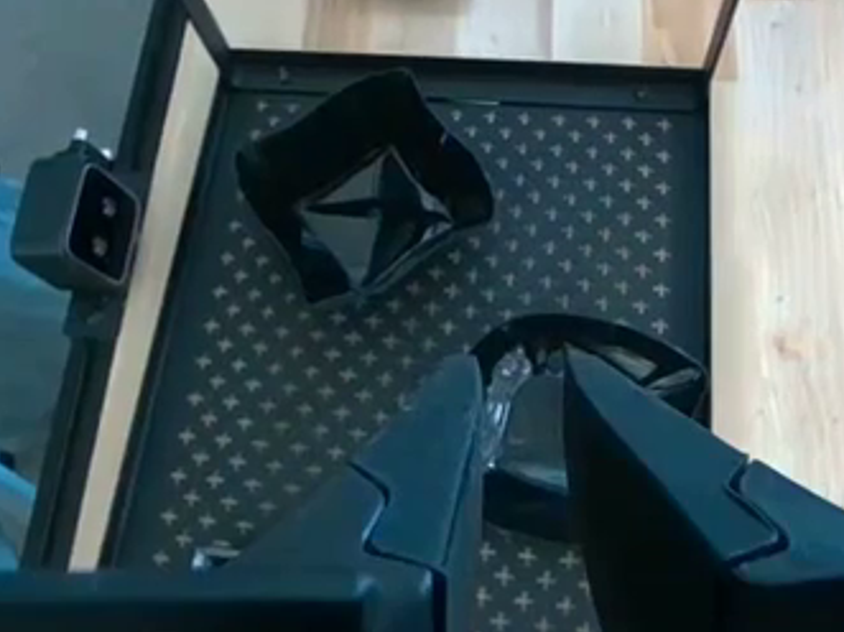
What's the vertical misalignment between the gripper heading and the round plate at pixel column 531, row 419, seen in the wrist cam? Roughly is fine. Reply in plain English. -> In end-effector coordinates, the vertical delta from the gripper's pointing axis to the round plate at pixel column 531, row 419 is 11 centimetres down.
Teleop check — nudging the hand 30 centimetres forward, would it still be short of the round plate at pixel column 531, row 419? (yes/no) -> No
